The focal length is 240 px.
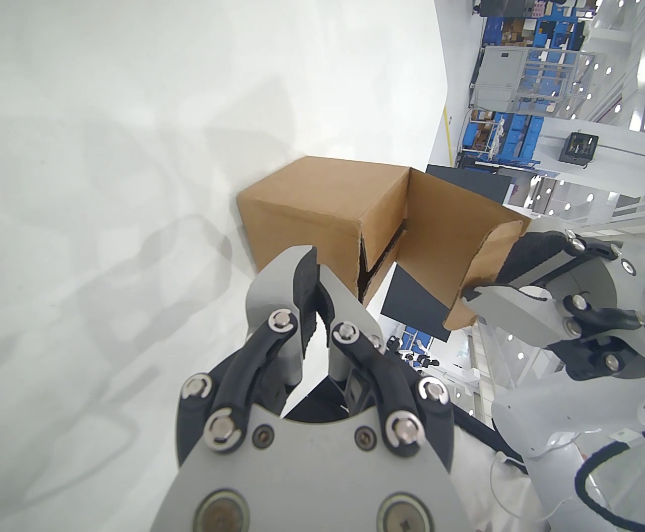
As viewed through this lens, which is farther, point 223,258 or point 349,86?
point 349,86

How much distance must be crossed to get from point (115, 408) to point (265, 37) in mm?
227

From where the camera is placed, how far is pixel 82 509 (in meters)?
0.119

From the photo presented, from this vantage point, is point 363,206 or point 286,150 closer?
point 363,206

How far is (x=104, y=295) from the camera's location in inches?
4.20

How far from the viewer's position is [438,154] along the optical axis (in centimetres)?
381.0

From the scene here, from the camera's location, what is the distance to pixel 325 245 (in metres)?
0.137

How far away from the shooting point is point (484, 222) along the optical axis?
13.5cm

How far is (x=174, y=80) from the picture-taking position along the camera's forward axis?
10.3 centimetres

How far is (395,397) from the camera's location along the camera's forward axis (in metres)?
0.064

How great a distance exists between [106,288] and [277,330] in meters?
0.089

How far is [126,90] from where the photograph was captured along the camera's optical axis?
0.294 feet

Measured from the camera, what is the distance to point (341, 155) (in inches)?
9.53

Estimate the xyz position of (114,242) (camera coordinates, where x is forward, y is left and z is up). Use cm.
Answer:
(10.4, 9.0, 1.2)

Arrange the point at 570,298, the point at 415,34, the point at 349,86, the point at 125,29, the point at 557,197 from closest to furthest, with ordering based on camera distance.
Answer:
the point at 125,29
the point at 570,298
the point at 349,86
the point at 415,34
the point at 557,197

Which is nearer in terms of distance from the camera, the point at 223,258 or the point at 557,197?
the point at 223,258

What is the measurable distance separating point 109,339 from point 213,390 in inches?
3.42

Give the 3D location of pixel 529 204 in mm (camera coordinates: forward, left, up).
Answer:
(5864, -5512, 1655)

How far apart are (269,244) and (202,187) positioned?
0.172 ft

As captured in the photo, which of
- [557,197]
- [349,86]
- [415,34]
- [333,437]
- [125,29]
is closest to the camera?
[333,437]

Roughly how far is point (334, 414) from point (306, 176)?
0.847 m

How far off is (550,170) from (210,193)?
8.554 meters

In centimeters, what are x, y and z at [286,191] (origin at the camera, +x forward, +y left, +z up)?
(14.5, 1.6, 4.7)
